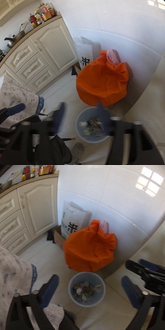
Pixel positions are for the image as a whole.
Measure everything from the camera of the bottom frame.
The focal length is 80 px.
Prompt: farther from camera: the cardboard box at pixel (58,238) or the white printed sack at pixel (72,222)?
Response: It would be the cardboard box.

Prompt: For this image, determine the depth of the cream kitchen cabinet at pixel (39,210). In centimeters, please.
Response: About 61.6 cm.

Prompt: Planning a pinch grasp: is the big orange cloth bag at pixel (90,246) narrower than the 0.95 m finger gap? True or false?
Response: True

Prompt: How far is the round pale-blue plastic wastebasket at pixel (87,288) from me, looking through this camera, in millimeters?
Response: Estimated at 670 mm.

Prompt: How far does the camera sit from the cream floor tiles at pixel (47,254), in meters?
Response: Looks like 0.840 m.

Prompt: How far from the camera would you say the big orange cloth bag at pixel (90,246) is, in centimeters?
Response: I'd say 54.7 cm.

